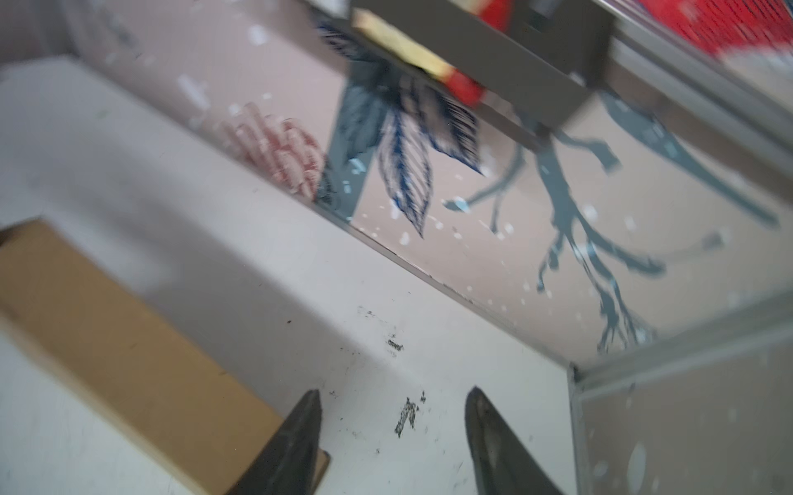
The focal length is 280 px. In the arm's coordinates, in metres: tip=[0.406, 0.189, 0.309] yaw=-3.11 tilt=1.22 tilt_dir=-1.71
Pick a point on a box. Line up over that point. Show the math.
Box: at (120, 334)
Where the gripper would land: (281, 471)
Error right in the picture ≈ -0.139 m
Error up in the picture ≈ 0.059 m
Picture right, in the arm's axes = (cos(yaw), sin(yaw)) = (cos(-3.11), sin(-3.11)) = (-1.000, -0.032)
Picture up, in the arm's axes = (-sin(yaw), cos(yaw)) = (0.032, -1.000)
Move = error right * picture right + error up * picture up = -0.139 * (-1.000, -0.032) + 0.059 * (0.032, -1.000) = (0.141, -0.055) m
Goal = tip + move = (0.406, 0.189) + (0.141, -0.055) = (0.547, 0.134) m
Length of the move = sqrt(0.141^2 + (-0.055)^2) = 0.151 m
Lined up already (within 0.02 m)? 0.151 >= 0.02, so no
